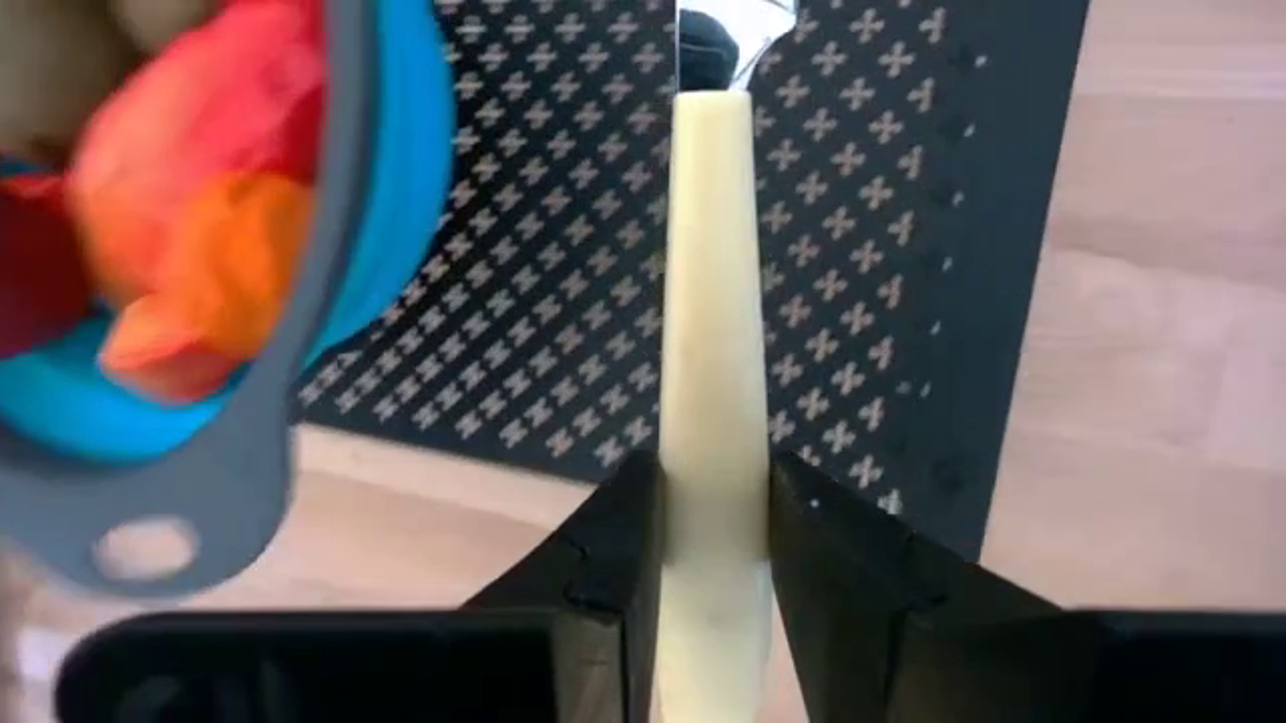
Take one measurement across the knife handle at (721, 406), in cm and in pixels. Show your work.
Real span ≈ 1.7 cm
Edges: (662, 406), (766, 407)
Apparent span = √((766 − 662)² + (407 − 406)²) = 104 px
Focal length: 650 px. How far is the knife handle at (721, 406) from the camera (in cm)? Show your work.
Distance from the camera = focal length × real span / apparent span = 650 × 1.7 / 104 = 10.6 cm
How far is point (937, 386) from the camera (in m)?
0.17
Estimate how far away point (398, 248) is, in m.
0.18
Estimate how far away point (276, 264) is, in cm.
15.0
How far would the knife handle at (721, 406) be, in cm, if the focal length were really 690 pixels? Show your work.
Distance from the camera = focal length × real span / apparent span = 690 × 1.7 / 104 = 11.3 cm
